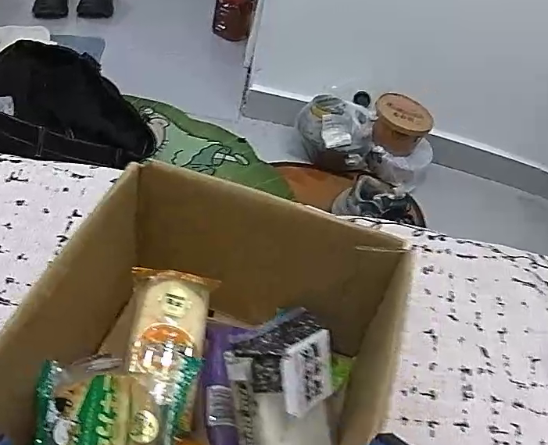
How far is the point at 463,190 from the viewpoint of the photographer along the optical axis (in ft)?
4.833

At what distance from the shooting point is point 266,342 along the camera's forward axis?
250 mm

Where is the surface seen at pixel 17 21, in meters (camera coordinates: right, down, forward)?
(-0.801, -0.680, 1.688)

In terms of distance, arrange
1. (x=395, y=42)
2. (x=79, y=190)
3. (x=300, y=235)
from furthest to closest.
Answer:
(x=395, y=42) → (x=79, y=190) → (x=300, y=235)

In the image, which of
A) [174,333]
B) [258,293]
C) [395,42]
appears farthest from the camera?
[395,42]

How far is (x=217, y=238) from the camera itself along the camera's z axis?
1.108 ft

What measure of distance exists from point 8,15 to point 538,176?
1.699 metres

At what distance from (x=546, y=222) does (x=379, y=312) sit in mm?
1351

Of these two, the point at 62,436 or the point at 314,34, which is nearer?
the point at 62,436

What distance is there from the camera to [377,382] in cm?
25.6

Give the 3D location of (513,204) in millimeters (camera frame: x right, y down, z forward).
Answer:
(652, -65, 1497)

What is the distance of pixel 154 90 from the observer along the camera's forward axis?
1.493m

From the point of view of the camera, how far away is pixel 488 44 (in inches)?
51.86

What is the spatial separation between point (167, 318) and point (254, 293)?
73 mm

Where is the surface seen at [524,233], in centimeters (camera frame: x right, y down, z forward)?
(65.0, 1.0, 141.8)

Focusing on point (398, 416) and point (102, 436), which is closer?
point (102, 436)

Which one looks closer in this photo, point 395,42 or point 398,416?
point 398,416

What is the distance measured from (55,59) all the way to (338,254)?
971 mm

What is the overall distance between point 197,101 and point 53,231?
1138mm

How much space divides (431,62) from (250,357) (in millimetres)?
1283

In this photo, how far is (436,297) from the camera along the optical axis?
0.426 metres

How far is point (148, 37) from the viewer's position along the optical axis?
5.653ft

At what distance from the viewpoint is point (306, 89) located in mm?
1460
